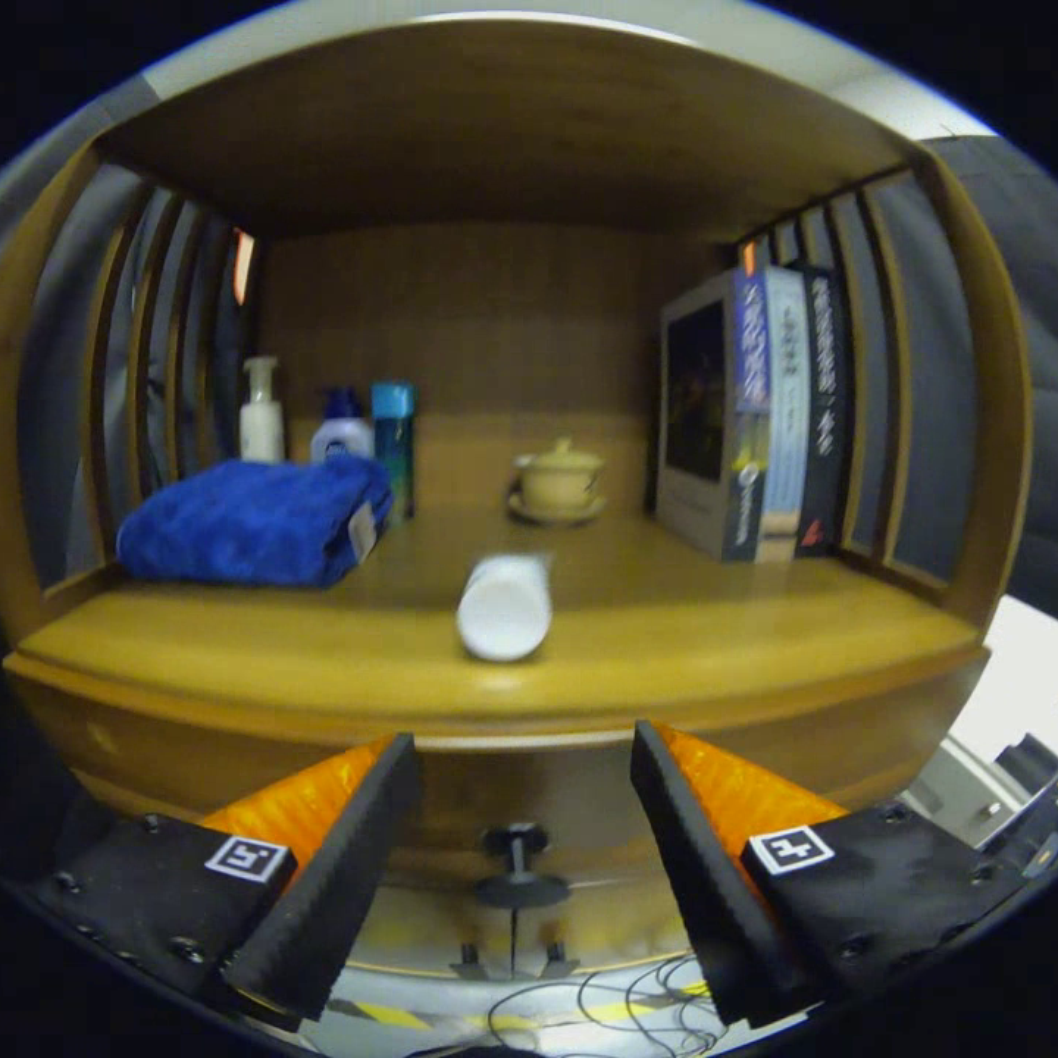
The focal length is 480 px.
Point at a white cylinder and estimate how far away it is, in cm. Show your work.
Pixel: (503, 604)
Endpoints: (457, 608), (551, 608)
Span in the image = 551 - 457 = 94 px
Actual span ≈ 3.8 cm
Depth = focal length · actual span / span in the image = 480 · 3.8 / 94 = 19.4 cm
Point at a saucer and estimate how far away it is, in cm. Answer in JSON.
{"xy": [557, 517], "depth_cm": 42.9}
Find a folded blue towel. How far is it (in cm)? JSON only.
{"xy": [253, 522], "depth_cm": 25.8}
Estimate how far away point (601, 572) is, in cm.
31.5
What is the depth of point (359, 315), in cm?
44.1
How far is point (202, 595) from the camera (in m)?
0.251
